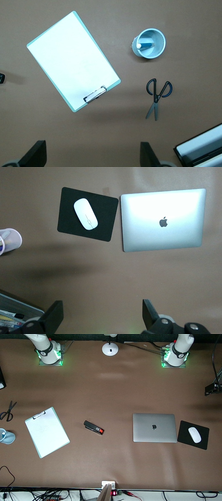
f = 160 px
What distance separates the blue marker at <146, 45> from pixel <39, 154>? Tell me briefly.

About 0.487 metres.

Distance of the blue marker at <146, 45> from camera < 0.4 metres? (yes/no)

No.

Now find how far pixel <24, 71> is from pixel <96, 1>. Tell me briefly.

Around 0.372 metres, point to point.

What's the range from the camera to pixel <174, 12>? Tell me briefly.

Estimated at 0.580 metres.

